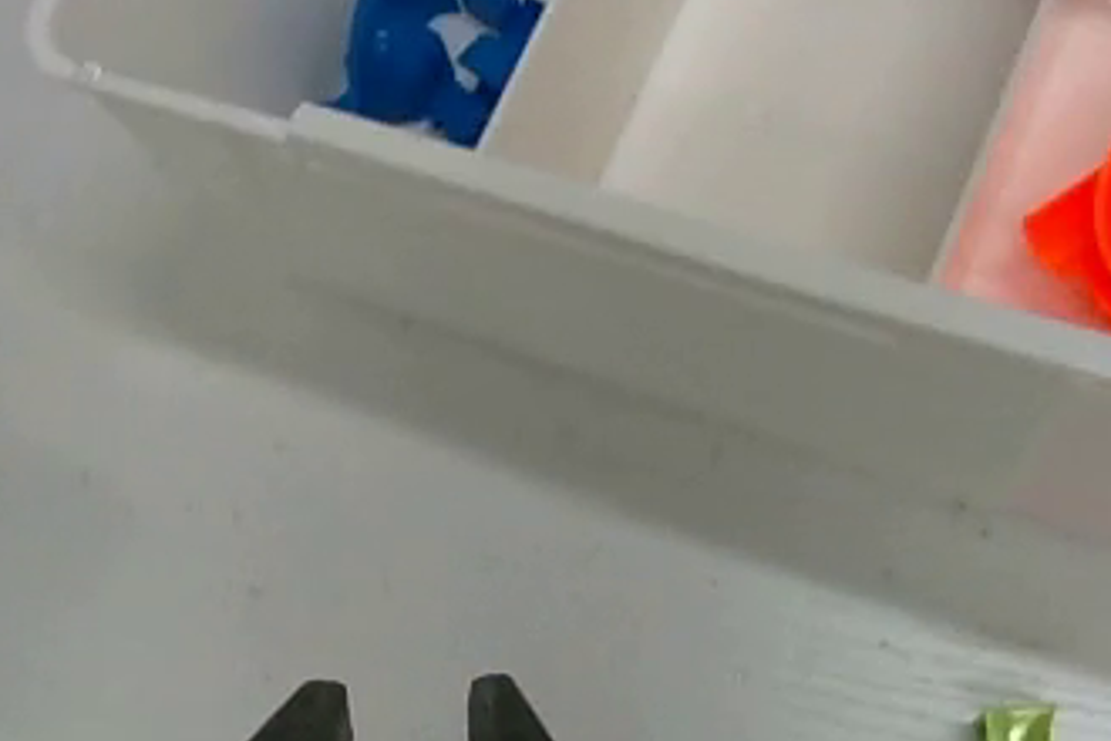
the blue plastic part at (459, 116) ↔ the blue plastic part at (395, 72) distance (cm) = 2
